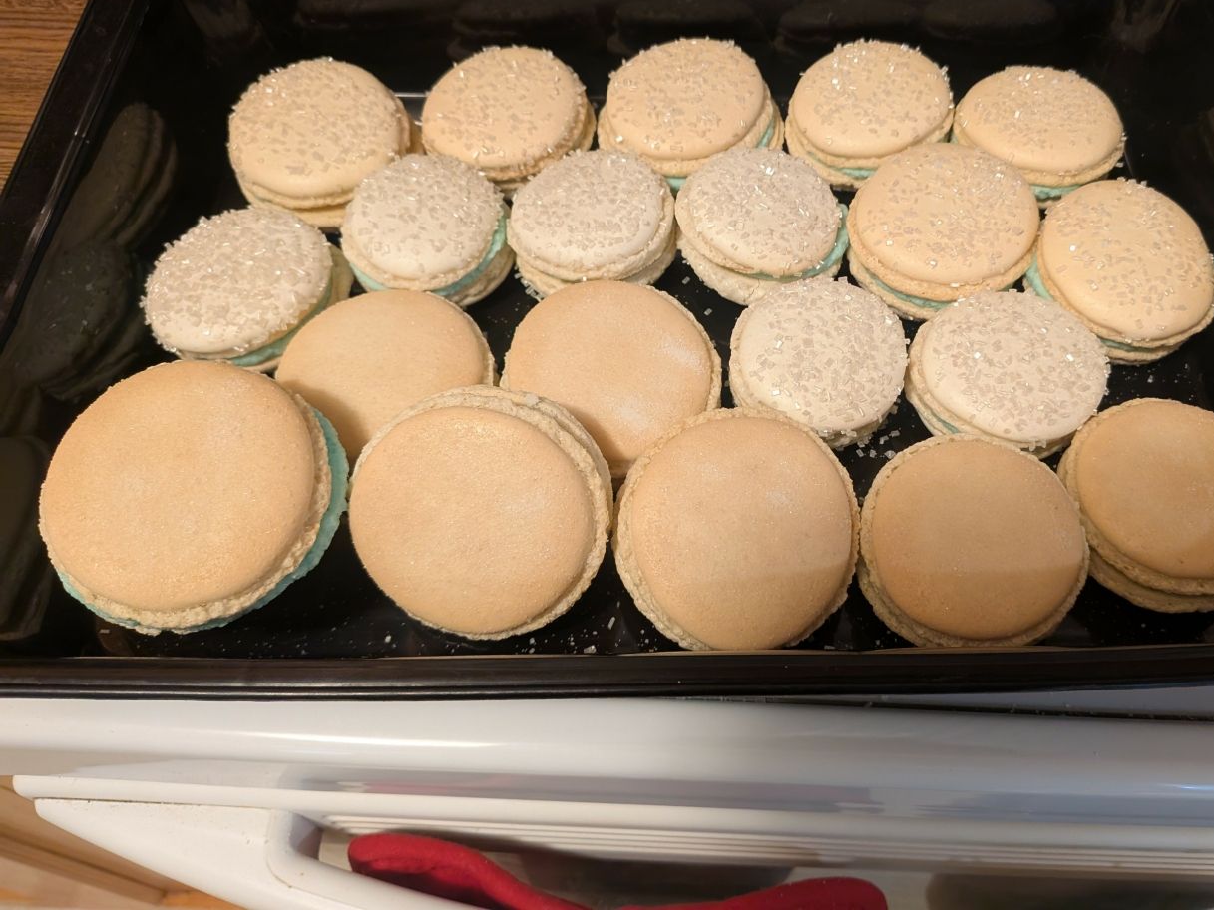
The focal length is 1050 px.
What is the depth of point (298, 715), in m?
0.17
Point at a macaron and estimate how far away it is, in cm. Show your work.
Position in the image: (190, 497)
Edges: (46, 545), (339, 445)
Apparent span = √((339 − 46)² + (545 − 445)²) = 310 px
True span ≈ 5.7 cm
Depth = focal length × true span / apparent span = 1050 × 5.7 / 310 = 19.3 cm
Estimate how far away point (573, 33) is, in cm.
26.8
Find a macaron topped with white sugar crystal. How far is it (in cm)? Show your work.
Position in the image: (241, 286)
Edges: (146, 319), (339, 253)
Apparent span = √((339 − 146)² + (319 − 253)²) = 204 px
True span ≈ 4.5 cm
Depth = focal length × true span / apparent span = 1050 × 4.5 / 204 = 23.2 cm
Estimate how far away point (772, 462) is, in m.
0.21
